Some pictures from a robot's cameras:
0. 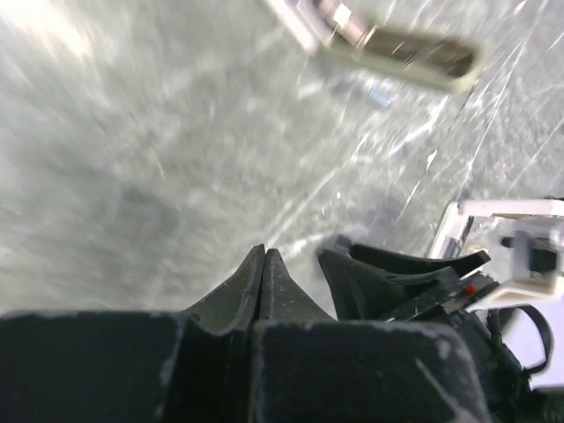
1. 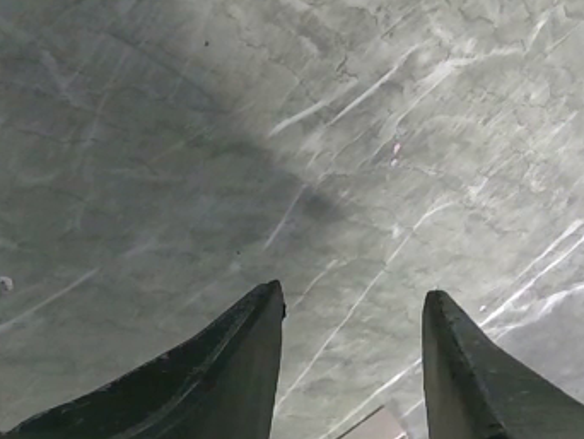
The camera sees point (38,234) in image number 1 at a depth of 14.2 cm.
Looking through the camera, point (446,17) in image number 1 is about 15.8 cm away.
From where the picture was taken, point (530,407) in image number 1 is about 7.9 cm away.
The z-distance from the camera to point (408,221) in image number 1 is 19.7 cm.
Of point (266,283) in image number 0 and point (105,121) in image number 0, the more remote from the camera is point (105,121) in image number 0.
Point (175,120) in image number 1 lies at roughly 14.1 cm from the camera.
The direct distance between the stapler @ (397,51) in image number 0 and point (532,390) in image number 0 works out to 22.4 cm.
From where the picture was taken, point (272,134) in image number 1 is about 15.5 cm away.
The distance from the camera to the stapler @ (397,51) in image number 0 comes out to 20.6 cm.
